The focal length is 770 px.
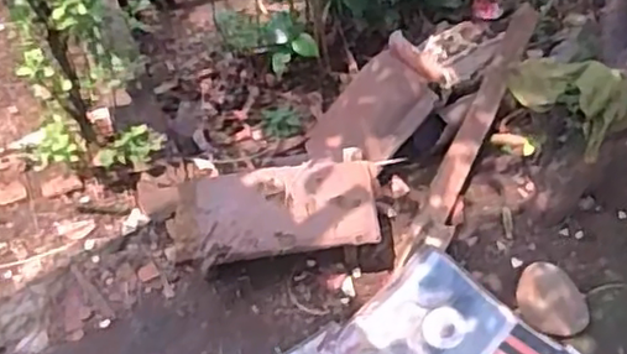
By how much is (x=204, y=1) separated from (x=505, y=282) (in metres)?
1.34

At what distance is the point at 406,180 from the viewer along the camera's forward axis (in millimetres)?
1862

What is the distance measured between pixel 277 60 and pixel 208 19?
0.51 meters

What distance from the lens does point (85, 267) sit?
69.34 inches

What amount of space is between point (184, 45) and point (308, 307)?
43.05 inches

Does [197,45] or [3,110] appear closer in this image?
[3,110]

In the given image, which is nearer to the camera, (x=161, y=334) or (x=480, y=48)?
(x=161, y=334)

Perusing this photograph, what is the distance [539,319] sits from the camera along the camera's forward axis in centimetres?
158.1

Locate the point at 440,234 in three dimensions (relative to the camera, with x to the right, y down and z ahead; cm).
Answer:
(27.9, 12.6, 167.3)

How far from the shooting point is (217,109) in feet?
6.79

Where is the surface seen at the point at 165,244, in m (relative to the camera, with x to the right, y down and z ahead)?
(-0.340, 0.155, 1.800)

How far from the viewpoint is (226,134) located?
2.00 meters

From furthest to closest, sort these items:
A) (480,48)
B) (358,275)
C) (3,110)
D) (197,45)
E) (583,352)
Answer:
(197,45)
(3,110)
(480,48)
(358,275)
(583,352)

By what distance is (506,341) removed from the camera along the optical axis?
62.81 inches

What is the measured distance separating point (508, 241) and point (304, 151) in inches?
21.63

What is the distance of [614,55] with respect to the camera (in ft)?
4.89

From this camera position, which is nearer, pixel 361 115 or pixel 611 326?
pixel 611 326

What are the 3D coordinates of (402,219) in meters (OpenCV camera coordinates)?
(0.208, 0.100, 1.791)

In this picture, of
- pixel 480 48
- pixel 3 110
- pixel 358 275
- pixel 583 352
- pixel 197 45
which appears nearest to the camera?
pixel 583 352

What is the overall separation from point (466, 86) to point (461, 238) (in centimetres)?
39.4

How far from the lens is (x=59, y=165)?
192.4cm

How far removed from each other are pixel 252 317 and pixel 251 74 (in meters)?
0.73

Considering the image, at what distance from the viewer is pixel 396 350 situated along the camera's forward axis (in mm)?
1579
